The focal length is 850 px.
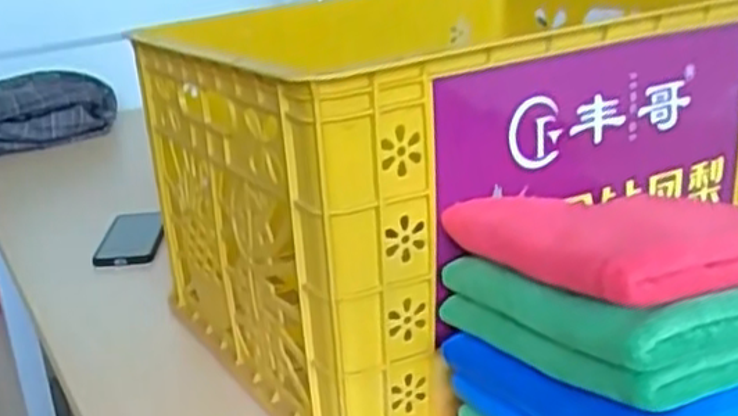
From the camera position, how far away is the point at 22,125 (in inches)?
66.49

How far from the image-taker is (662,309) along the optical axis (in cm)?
44.8

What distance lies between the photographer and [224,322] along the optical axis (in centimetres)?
77.4

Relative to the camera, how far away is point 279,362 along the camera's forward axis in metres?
0.66

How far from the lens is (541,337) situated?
50.2 cm

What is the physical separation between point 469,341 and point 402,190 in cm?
10.7

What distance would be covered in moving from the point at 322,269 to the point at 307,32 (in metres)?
0.54

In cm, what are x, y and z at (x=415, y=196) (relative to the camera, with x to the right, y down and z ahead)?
(3.0, -0.8, 56.5)

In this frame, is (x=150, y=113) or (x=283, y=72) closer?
(x=283, y=72)

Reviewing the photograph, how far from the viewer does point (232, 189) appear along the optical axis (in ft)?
2.16

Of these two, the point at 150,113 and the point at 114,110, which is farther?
the point at 114,110

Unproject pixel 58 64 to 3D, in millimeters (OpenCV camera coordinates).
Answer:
(-797, -372, 2118)

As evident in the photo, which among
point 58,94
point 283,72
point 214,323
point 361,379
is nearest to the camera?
point 283,72

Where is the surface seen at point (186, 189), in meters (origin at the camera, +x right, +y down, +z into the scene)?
(-0.167, -0.017, 0.767)

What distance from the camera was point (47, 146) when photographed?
1766 mm

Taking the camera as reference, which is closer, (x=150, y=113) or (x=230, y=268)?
(x=230, y=268)

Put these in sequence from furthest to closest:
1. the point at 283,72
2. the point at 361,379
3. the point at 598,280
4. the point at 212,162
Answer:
the point at 212,162
the point at 361,379
the point at 283,72
the point at 598,280

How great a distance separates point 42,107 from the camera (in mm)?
1730

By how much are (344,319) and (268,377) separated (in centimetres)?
15.3

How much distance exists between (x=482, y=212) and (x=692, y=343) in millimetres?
165

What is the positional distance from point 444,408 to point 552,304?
0.576 feet

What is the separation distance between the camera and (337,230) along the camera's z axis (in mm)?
545

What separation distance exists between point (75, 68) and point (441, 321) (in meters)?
1.79
